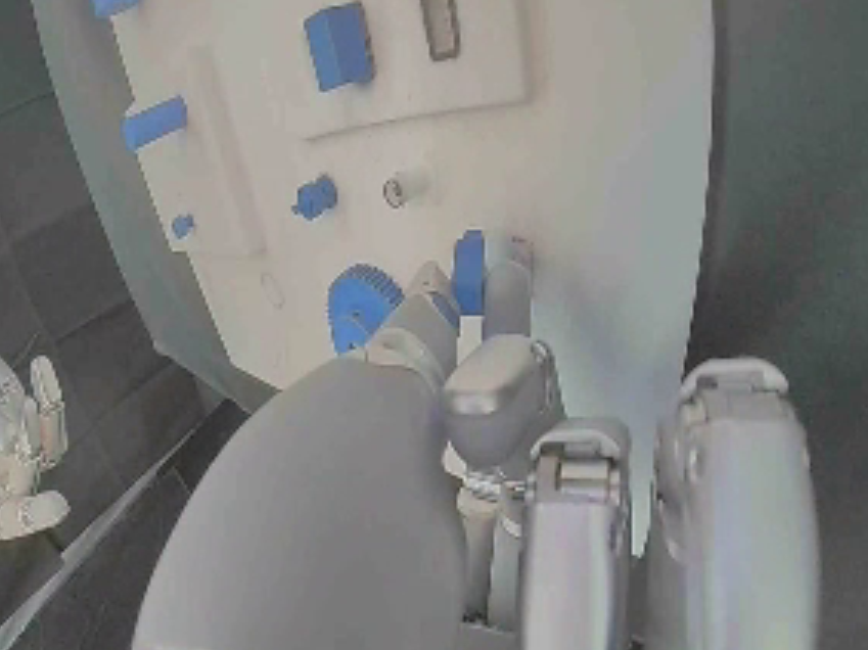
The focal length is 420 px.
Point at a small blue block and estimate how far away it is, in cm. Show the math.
Pixel: (338, 38)
Edge pixels: (332, 9), (347, 84)
Size in the image = sqrt((347 - 332)^2 + (84 - 9)^2) = 76 px
Real size: about 2.2 cm
Depth = focal length * real size / size in the image = 420 * 2.2 / 76 = 12.2 cm
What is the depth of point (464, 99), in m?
0.120
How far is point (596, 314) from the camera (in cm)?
13.8
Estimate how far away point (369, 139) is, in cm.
16.1
